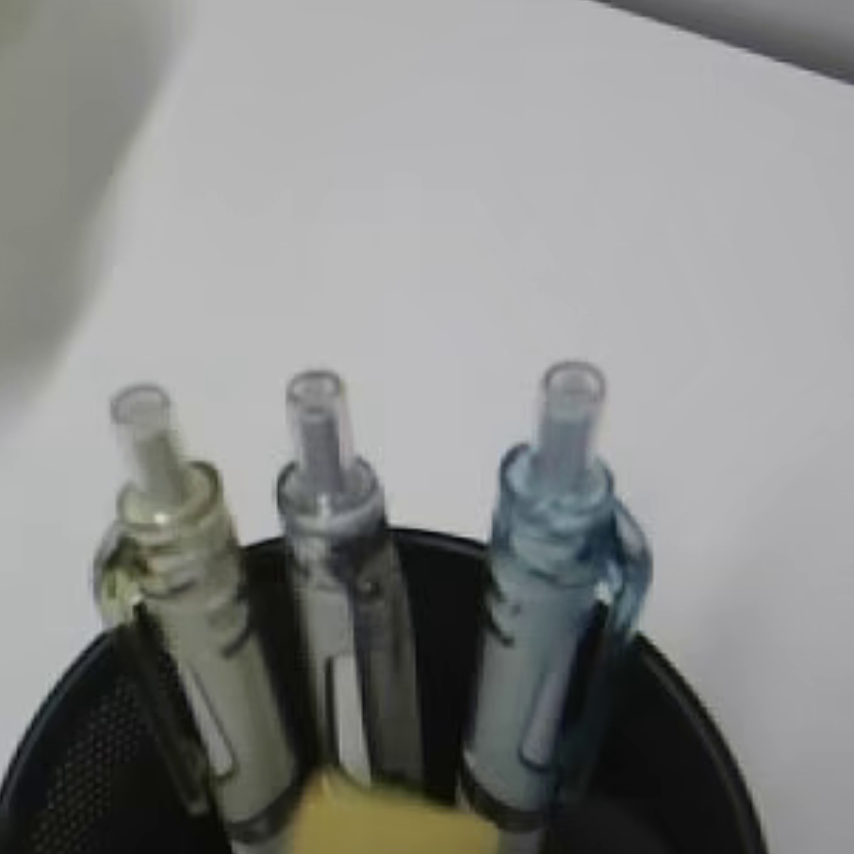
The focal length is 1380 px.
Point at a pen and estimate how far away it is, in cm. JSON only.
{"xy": [566, 547], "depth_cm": 11.3}
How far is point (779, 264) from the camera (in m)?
0.249
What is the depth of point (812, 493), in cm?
23.8
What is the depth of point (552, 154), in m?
0.265
